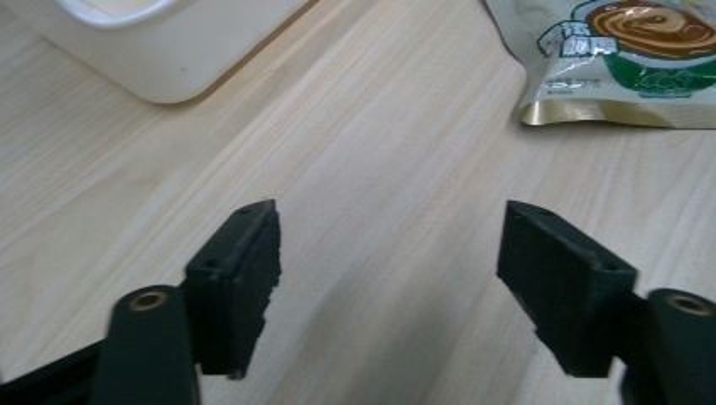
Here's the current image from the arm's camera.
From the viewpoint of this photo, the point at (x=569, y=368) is 7.2 cm away.
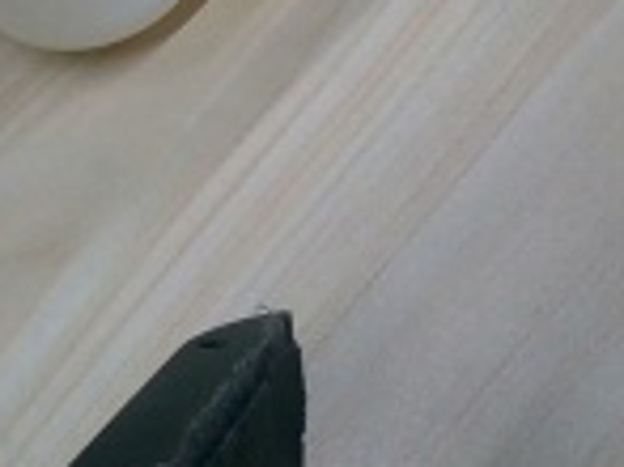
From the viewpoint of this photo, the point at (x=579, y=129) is 14.7 cm away.
